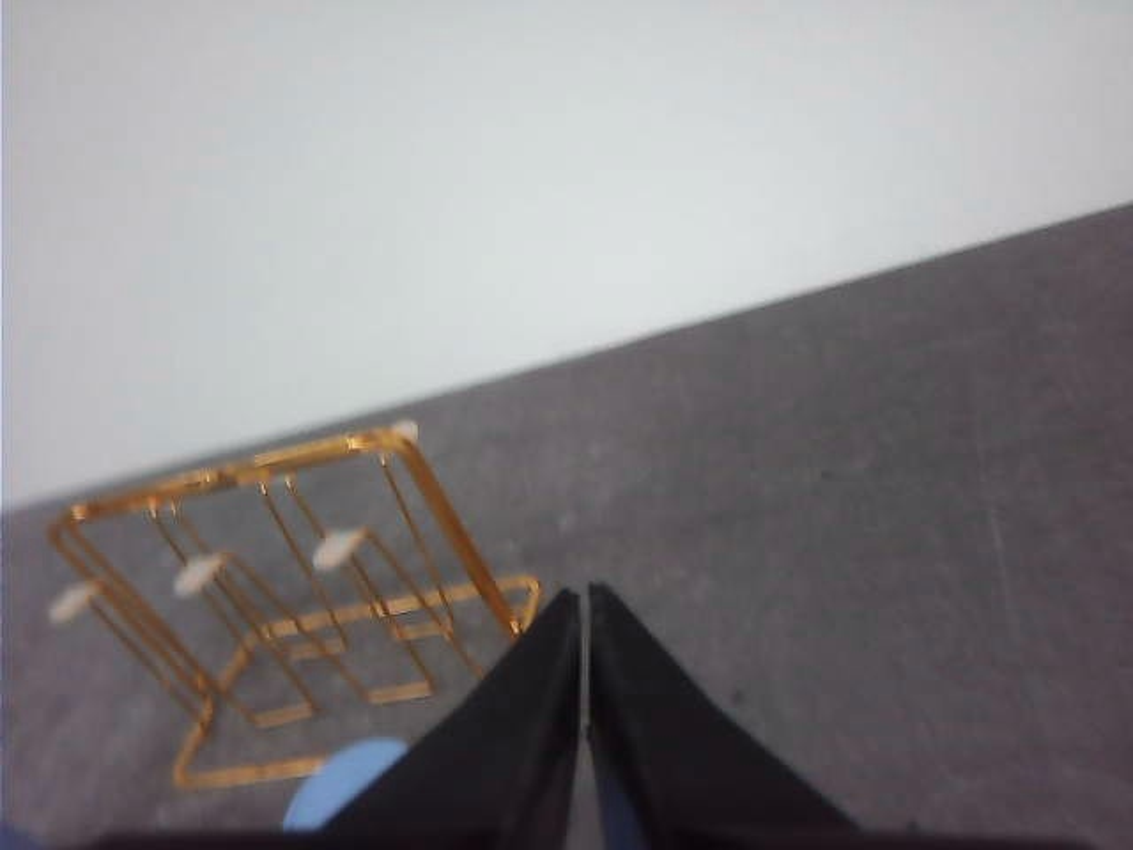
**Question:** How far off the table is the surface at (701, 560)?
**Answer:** 0.0cm.

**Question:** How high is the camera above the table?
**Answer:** 34.0cm.

